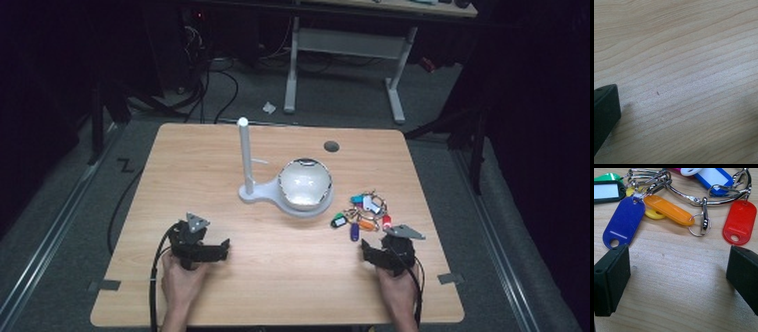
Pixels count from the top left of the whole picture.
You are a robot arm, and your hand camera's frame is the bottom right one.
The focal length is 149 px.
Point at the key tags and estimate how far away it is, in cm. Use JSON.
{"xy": [665, 201], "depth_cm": 12.4}
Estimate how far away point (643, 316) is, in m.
0.093
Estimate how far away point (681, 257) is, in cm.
11.2
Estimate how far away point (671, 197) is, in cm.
14.2
